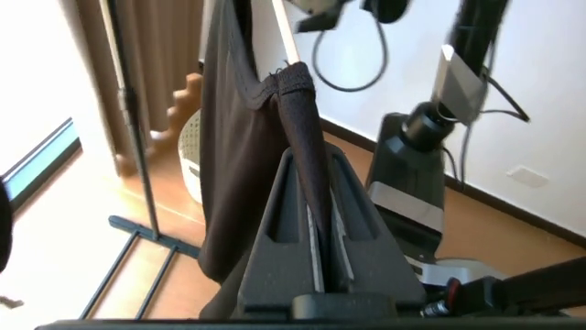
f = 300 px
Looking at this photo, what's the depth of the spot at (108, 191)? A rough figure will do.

127 cm

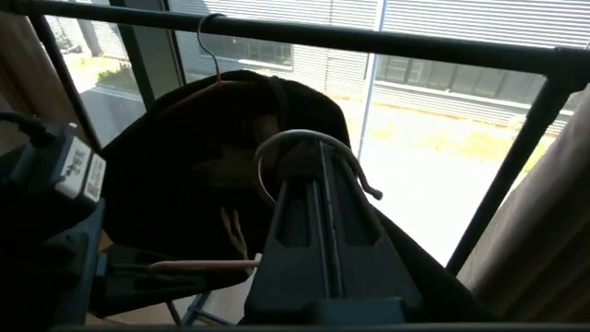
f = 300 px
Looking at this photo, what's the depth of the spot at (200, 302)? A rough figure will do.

131 cm

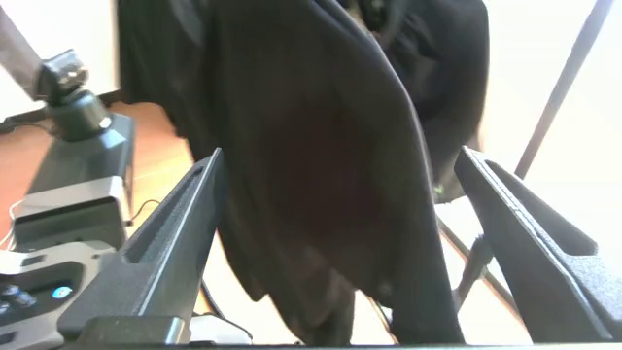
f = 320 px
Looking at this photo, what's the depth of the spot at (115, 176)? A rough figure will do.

52 cm

